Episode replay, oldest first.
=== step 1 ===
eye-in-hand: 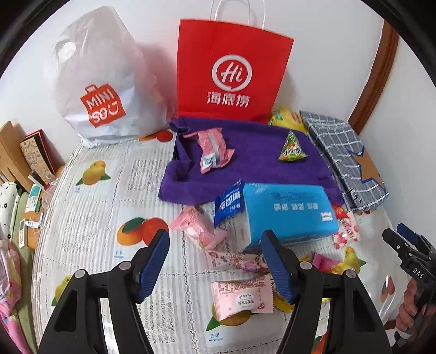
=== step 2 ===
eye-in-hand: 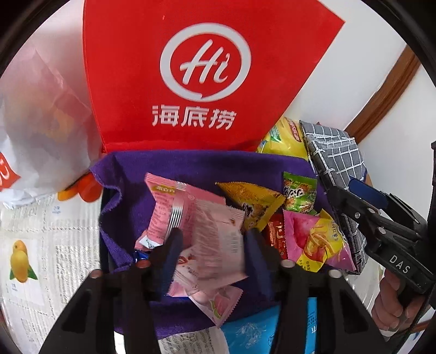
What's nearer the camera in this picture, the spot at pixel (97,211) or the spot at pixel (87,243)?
spot at pixel (87,243)

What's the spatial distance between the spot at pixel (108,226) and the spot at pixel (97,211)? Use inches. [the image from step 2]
2.3

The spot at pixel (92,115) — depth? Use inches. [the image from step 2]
6.7

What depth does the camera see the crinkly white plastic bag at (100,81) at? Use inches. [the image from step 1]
8.0

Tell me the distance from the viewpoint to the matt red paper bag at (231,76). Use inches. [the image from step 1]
11.5

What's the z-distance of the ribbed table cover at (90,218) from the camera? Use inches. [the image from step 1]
8.8

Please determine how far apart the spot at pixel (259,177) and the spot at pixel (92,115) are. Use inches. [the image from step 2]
10.7

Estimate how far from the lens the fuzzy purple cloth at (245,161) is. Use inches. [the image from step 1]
13.4

